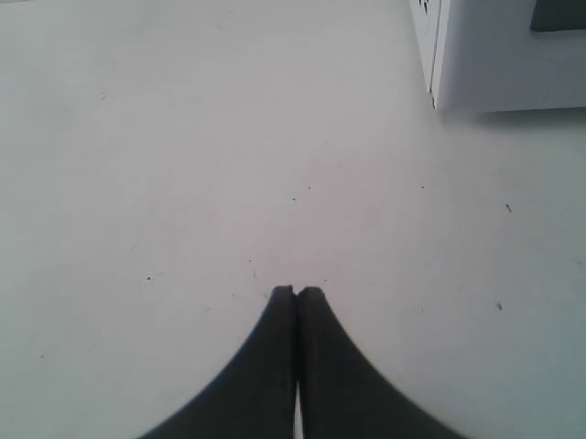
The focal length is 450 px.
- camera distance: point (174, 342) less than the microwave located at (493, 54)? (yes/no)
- Yes.
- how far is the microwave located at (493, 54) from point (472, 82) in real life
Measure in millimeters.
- 22 millimeters.
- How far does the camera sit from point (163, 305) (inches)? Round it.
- 10 inches.
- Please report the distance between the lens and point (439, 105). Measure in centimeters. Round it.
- 32 centimeters.
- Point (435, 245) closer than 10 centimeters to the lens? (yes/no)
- No.
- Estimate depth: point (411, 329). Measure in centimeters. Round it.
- 23 centimeters.
